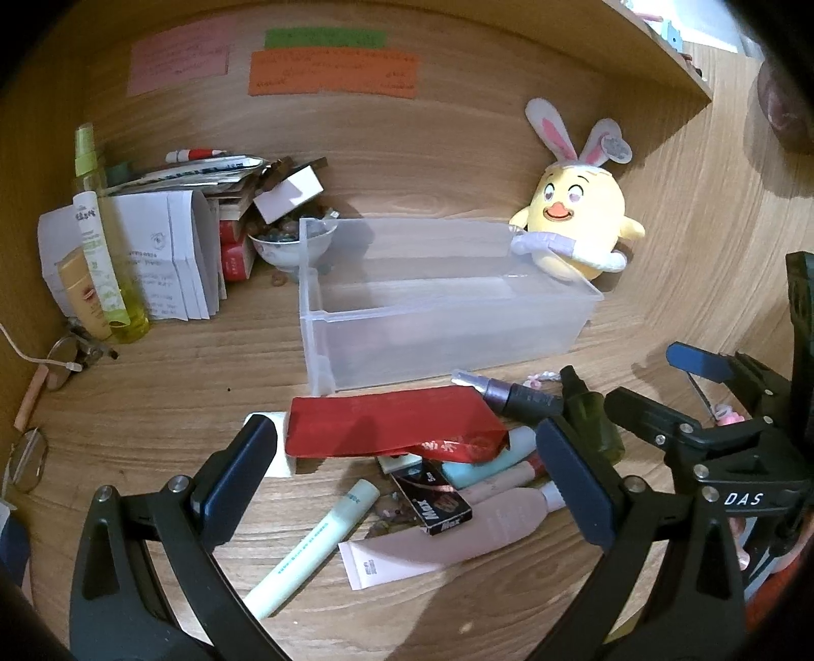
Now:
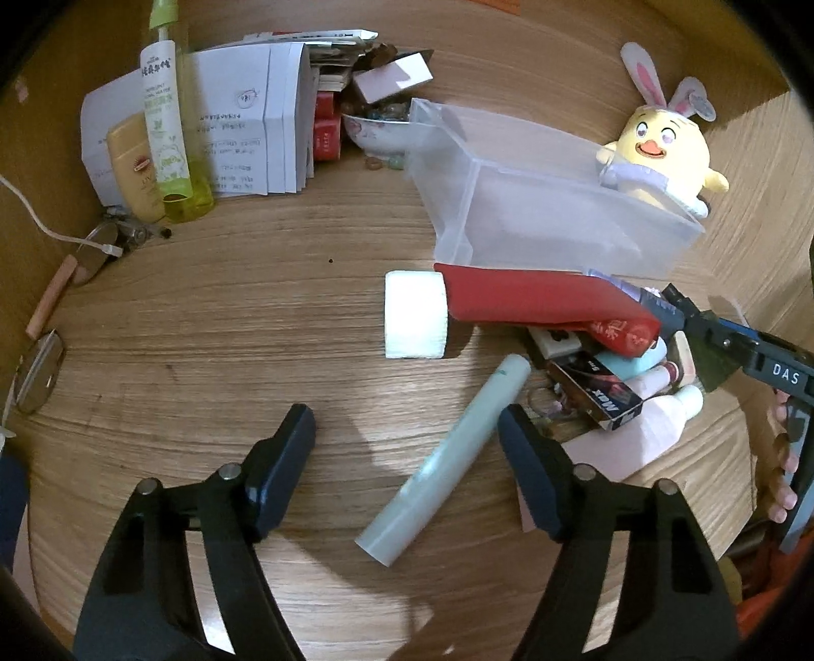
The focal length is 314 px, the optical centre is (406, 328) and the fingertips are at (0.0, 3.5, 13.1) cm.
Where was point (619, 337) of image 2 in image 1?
[459, 449]
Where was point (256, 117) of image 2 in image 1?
[167, 258]
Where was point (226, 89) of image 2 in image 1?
[142, 230]
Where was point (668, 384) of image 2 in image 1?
[534, 478]
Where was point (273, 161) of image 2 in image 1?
[187, 293]
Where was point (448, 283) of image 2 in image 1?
[292, 425]
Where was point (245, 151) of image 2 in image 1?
[165, 283]
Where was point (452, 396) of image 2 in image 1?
[307, 503]
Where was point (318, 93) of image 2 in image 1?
[220, 223]
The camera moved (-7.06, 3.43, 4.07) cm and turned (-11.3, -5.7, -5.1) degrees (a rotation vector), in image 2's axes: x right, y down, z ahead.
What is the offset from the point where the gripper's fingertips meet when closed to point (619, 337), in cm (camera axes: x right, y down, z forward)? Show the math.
Same point in image 1: (459, 449)
Lens distortion: too large to triangulate
Depth by eye: about 13.8 cm
Right of the camera: about 11.3 cm
Down from the camera: about 0.5 cm
Offset = (right, down, depth) - fingertips = (11.3, 0.5, 13.8) - (0.0, 3.5, 13.1) = (11.3, -3.0, 0.7) cm
Between the fingers? no
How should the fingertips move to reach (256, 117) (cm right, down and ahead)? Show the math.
Same point in image 1: (167, 258)
Lens distortion: too large to triangulate
Depth by eye: about 17.5 cm
Right of the camera: about -11.2 cm
Down from the camera: about -15.8 cm
Offset = (right, down, depth) - fingertips = (-11.2, -15.8, 17.5) - (0.0, 3.5, 13.1) = (-11.2, -19.3, 4.4) cm
Between the fingers? no
